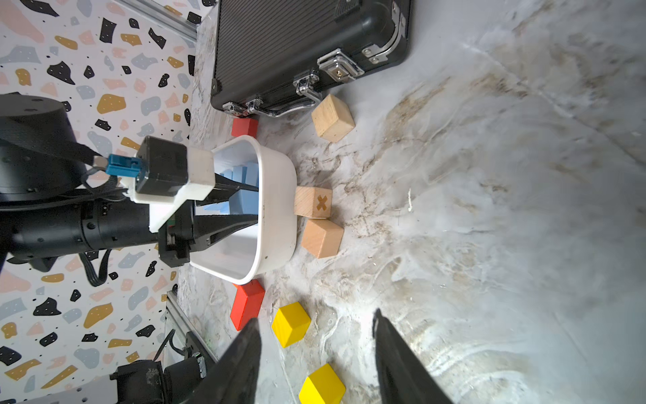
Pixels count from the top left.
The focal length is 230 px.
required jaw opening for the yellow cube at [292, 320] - 42 millimetres
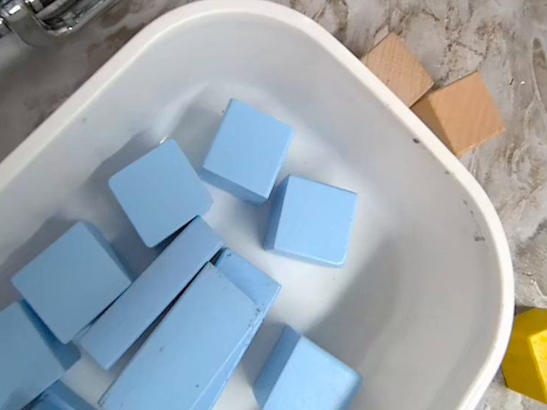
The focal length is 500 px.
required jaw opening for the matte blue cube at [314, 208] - 34 millimetres
